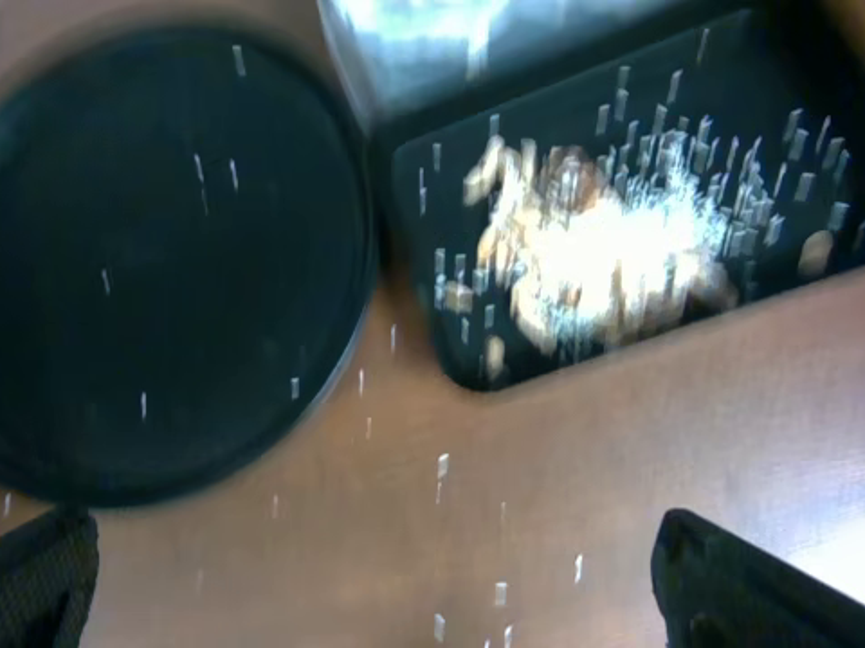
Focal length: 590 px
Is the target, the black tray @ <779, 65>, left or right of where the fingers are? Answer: right
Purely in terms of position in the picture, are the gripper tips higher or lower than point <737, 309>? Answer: lower
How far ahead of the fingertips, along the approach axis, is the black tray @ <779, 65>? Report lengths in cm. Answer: 31
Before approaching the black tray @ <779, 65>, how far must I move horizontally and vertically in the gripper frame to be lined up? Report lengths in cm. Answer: 24 to the right, 7 up
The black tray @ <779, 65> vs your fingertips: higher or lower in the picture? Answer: higher
